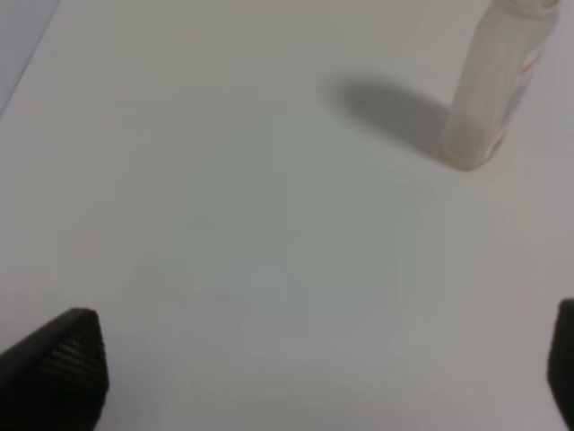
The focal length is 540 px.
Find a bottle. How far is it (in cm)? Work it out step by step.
Location: (493, 90)
Edge pixels: (464, 64), (524, 92)
Size in pixels = sqrt((524 - 464)^2 + (92 - 64)^2) = 66 px
Actual size: about 5.1 cm
Distance from the camera = focal length * actual size / size in pixels = 540 * 5.1 / 66 = 41.7 cm
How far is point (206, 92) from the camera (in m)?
0.51
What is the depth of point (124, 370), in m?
0.36
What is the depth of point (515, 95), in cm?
40.2
